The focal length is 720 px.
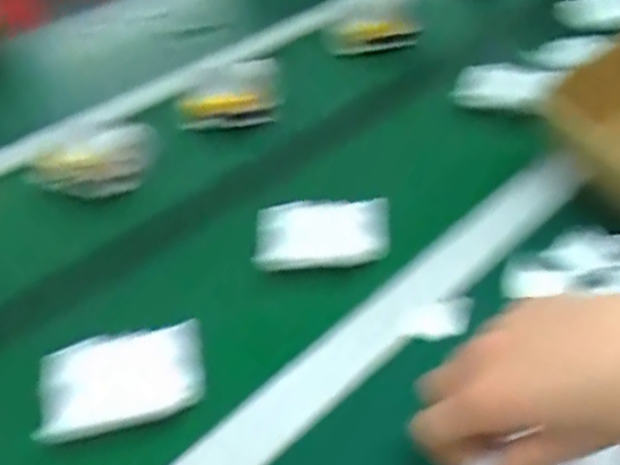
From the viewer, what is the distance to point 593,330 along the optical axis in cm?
33.1

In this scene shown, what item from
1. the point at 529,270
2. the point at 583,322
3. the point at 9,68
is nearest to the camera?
the point at 583,322

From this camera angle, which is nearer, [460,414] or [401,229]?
[460,414]

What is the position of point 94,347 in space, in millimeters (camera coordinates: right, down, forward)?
(-139, 74, 464)

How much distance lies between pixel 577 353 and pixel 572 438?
0.139 ft

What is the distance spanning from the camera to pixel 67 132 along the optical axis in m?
0.684

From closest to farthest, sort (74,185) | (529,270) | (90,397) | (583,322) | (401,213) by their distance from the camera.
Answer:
(583,322) → (90,397) → (529,270) → (74,185) → (401,213)

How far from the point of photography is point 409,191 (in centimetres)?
108.2

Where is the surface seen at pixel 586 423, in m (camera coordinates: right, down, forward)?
(0.128, 0.089, 0.331)

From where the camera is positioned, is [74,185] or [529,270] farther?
[74,185]

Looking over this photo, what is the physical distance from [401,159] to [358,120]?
87 millimetres

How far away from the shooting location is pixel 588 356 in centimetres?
32.8

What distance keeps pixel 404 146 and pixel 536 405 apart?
27.77 inches

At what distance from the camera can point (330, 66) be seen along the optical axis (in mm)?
951

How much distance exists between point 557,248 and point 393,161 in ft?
1.720

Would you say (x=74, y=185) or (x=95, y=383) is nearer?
(x=95, y=383)

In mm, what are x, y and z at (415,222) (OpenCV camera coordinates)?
(166, -15, 1128)

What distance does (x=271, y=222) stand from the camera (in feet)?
1.821

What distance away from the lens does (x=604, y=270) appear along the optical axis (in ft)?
1.683

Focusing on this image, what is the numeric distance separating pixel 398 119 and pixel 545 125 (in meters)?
0.295

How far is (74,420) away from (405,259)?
2.640ft

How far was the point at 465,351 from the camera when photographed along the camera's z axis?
0.375 meters

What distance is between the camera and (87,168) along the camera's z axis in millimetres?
650
